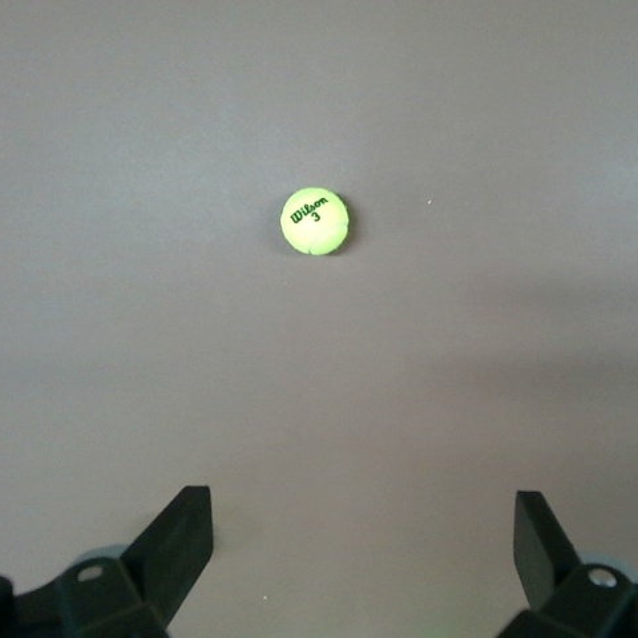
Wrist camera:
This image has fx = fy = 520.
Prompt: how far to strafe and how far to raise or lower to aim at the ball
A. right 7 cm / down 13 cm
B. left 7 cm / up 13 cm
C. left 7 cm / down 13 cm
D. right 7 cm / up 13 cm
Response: B

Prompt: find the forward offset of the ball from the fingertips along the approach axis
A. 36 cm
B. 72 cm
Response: A

